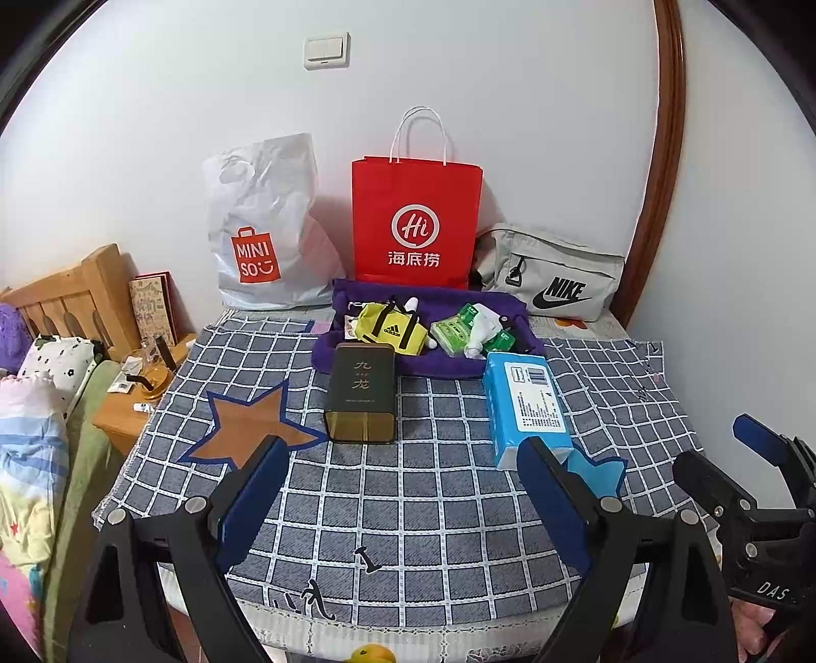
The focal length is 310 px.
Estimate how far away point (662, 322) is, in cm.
60.0
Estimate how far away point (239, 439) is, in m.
0.352
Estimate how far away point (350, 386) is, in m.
0.358
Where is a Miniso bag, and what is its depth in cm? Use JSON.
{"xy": [273, 254], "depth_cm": 47.1}
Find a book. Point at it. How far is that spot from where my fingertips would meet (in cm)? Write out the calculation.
Where the fingertips would meet: pixel (402, 436), depth ≈ 13.1 cm
Book: pixel (361, 399), depth ≈ 34.4 cm
Forward = object depth − fingertip depth = 34.4 − 13.1 = 21.3 cm
Right of the fingertips ≈ -4.6 cm
Down from the fingertips ≈ 1.5 cm
Total distance = √(forward² + right² + down²) = √(21.3² + (-4.6)² + 1.5²) = 21.8 cm
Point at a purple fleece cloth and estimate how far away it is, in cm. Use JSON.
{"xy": [437, 302], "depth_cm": 60.7}
